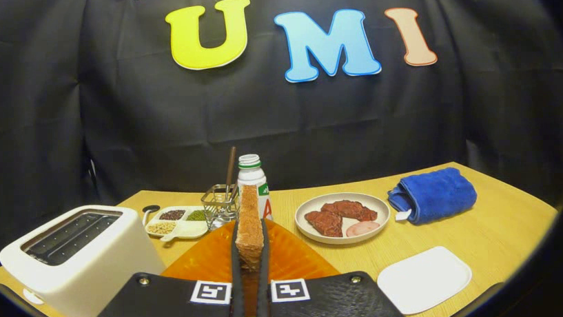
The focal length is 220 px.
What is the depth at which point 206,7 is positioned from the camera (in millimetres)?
580

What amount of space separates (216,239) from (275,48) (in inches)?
27.59

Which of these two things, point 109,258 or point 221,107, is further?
point 221,107

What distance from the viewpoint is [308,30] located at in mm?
626

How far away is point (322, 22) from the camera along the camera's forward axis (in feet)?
2.021

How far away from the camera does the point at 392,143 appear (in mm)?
732

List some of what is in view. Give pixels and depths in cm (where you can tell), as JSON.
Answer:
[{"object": "folded blue towel", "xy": [435, 193]}, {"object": "white bottle", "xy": [251, 173], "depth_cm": 38.1}, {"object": "orange plate", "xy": [297, 260]}, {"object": "small wire basket", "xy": [220, 205]}, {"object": "white toaster", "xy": [80, 258]}, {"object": "wooden table", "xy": [500, 229]}]

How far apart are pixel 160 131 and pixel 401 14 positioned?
41.04 inches

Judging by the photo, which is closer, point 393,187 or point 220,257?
point 220,257

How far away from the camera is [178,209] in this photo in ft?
1.736

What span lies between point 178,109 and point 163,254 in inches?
20.07

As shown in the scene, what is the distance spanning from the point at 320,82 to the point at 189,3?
59.8cm

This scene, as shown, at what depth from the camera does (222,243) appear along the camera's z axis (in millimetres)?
114

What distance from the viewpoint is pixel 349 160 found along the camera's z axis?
0.748 m

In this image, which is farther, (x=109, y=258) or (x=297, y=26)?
(x=297, y=26)

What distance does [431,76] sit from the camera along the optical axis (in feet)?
2.154

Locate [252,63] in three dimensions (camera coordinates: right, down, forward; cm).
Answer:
(-8.7, -34.7, 64.7)

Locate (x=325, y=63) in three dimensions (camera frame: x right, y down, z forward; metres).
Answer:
(0.155, -0.350, 0.660)
